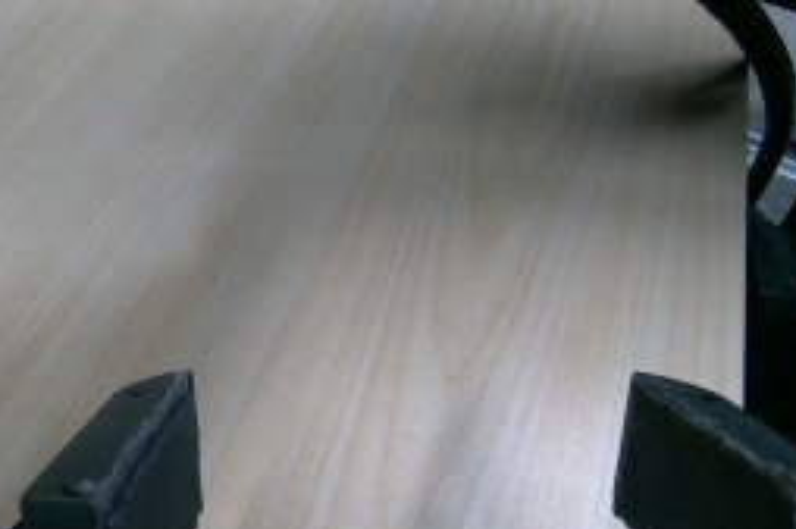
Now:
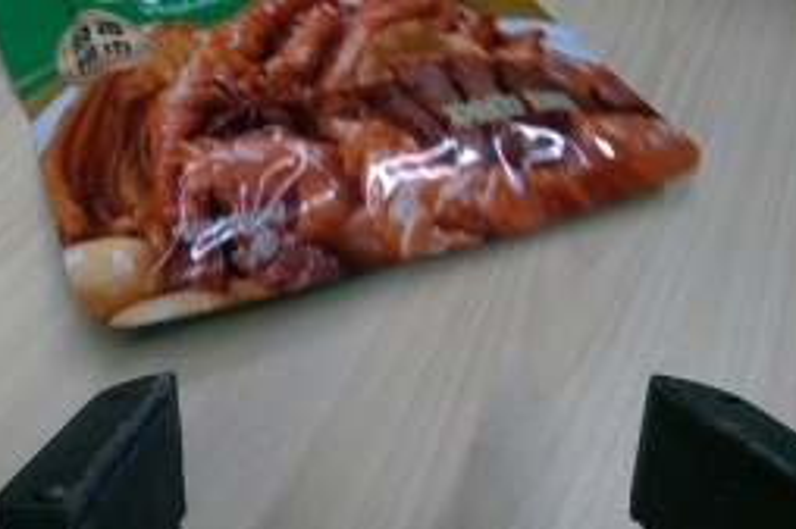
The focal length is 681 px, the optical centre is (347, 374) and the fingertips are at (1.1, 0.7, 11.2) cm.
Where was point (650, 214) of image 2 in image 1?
[548, 185]
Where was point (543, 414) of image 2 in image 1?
[455, 394]
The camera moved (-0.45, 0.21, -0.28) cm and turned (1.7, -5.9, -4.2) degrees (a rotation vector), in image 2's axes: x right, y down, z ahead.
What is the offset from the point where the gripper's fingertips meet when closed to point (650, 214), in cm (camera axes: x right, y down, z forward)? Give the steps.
In image 1: (548, 185)
Lens distortion: small
Without the rotation = (548, 185) rotated by (-1.7, 5.9, 4.2) degrees = (638, 218)
Shift in x = 638 - 650 = -12 px
Pixels from centre = 638 - 347 = 291 px
Depth = (focal length * move right - pixels from centre * move ahead) / shift = (681 * (-0.45) - 291 * (-0.28)) / (-12) = (-306.45 - (-81.48)) / (-12) = -224.97 / (-12) = 18.7 cm
Right of the camera = (x - centre x) * depth / focal length = (650 - 347) * 18.7 / 681 = 8.3 cm
Down from the camera = (y - centre y) * depth / focal length = (214 - 374) * 18.7 / 681 = -4.4 cm
From the fingertips = (right, down, depth) - fingertips = (8.3, -4.4, 18.7) - (1.1, 0.7, 11.2) = (7.2, -5.1, 7.5) cm
If I closed now, would that point be between the fingertips? no
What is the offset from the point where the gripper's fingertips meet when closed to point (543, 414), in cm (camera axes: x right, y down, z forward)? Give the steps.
In image 1: (455, 394)
Lens distortion: small
Without the rotation = (455, 394) rotated by (-1.7, 5.9, 4.2) degrees = (526, 426)
Shift in x = 526 - 543 = -17 px
Pixels from centre = 526 - 347 = 179 px
Depth = (focal length * move right - pixels from centre * move ahead) / shift = (681 * (-0.45) - 179 * (-0.28)) / (-17) = (-306.45 - (-50.12)) / (-17) = -256.33 / (-17) = 15.1 cm
Right of the camera = (x - centre x) * depth / focal length = (543 - 347) * 15.1 / 681 = 4.3 cm
Down from the camera = (y - centre y) * depth / focal length = (414 - 374) * 15.1 / 681 = 0.9 cm
From the fingertips = (right, down, depth) - fingertips = (4.3, 0.9, 15.1) - (1.1, 0.7, 11.2) = (3.2, 0.2, 3.9) cm
If I closed now, would that point be between the fingertips? no
